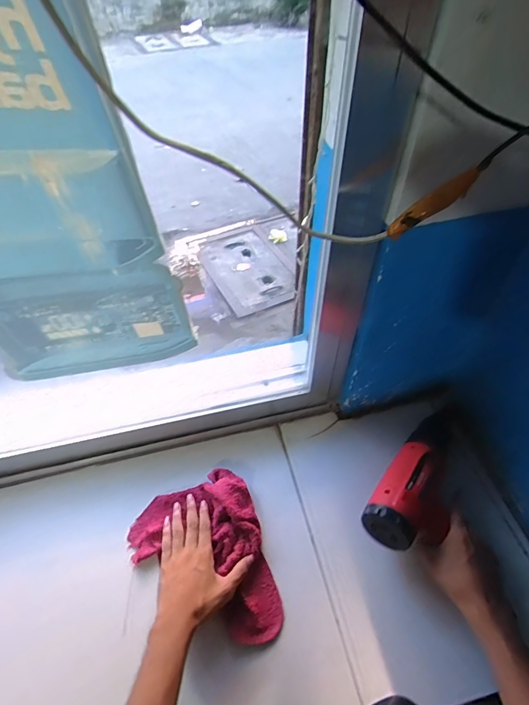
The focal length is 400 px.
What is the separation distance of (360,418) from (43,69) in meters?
0.644

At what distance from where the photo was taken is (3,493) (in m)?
0.693

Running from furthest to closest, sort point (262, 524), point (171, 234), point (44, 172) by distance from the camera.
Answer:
1. point (171, 234)
2. point (262, 524)
3. point (44, 172)

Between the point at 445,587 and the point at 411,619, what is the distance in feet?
0.203

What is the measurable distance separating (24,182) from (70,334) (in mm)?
182

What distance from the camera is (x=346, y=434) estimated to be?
720mm

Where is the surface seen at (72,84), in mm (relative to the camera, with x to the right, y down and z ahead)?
(-142, -197, 296)

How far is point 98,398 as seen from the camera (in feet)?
2.751

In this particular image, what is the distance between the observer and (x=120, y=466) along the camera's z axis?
0.736 m

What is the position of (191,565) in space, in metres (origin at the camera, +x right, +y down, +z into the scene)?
(-0.099, 0.286, 0.541)

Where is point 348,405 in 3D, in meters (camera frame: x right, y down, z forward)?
(0.147, 0.093, 0.698)

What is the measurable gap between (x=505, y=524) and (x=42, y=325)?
27.08 inches

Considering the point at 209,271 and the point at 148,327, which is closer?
the point at 148,327

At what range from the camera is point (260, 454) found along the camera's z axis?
67.7cm

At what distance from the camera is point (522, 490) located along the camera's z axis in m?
0.580

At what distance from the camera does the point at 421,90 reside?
330mm

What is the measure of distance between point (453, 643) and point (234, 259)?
220.8 centimetres

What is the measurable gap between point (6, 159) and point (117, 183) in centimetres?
8.4

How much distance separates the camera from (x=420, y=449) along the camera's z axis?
1.949ft

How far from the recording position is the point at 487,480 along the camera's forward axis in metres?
0.633

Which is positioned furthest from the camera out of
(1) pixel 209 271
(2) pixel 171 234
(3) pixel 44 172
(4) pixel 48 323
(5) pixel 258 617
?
(2) pixel 171 234

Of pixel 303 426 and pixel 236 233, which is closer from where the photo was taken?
pixel 303 426

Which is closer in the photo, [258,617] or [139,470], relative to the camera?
[258,617]
